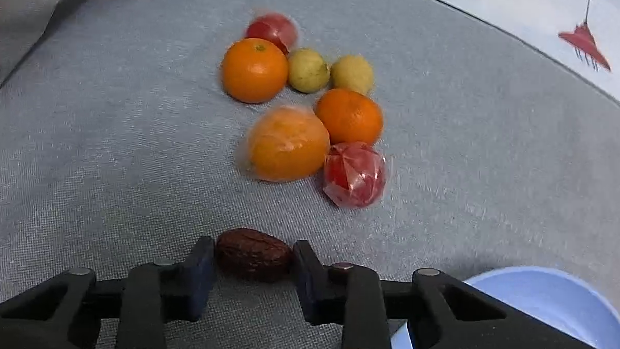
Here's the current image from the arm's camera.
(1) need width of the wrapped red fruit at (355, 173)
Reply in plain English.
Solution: In reality, the wrapped red fruit at (355, 173) is 3.0 cm wide.
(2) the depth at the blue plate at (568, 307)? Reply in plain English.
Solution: The blue plate at (568, 307) lies at roughly 14.0 cm from the camera.
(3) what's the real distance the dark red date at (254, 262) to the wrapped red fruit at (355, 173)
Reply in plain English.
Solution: The direct distance between the dark red date at (254, 262) and the wrapped red fruit at (355, 173) works out to 6.0 cm.
